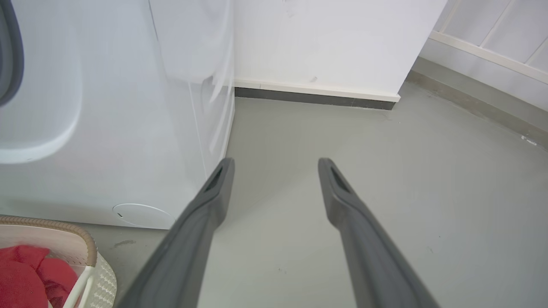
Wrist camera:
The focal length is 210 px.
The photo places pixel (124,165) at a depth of 29.5 cm.
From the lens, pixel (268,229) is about 51.0 cm away.
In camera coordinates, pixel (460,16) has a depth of 104.8 cm.
